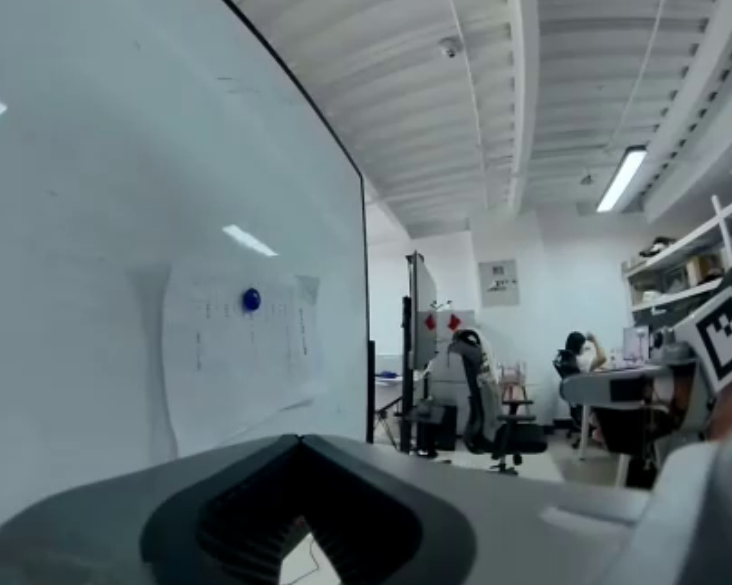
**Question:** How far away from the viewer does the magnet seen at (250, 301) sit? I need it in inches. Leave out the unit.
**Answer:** 12.2

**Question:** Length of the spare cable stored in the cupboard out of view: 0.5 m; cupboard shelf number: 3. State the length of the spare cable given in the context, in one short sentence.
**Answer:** The spare cable is 0.5 m long.

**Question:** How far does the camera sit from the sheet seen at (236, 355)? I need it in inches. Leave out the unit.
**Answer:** 11.1

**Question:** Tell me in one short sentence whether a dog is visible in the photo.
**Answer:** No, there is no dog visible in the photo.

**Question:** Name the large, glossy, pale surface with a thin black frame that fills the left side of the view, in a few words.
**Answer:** A whiteboard

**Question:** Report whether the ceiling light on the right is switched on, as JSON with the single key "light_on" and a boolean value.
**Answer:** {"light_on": true}

